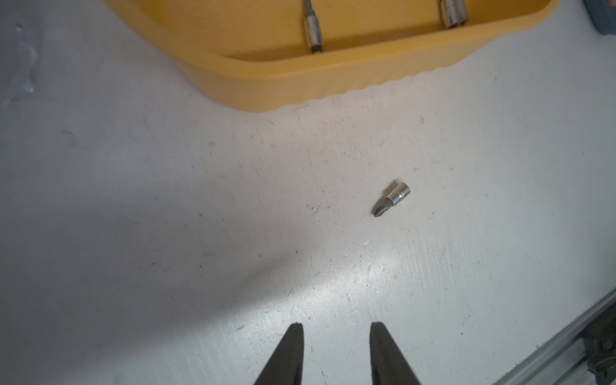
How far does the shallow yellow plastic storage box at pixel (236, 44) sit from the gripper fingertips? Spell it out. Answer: Sixteen centimetres
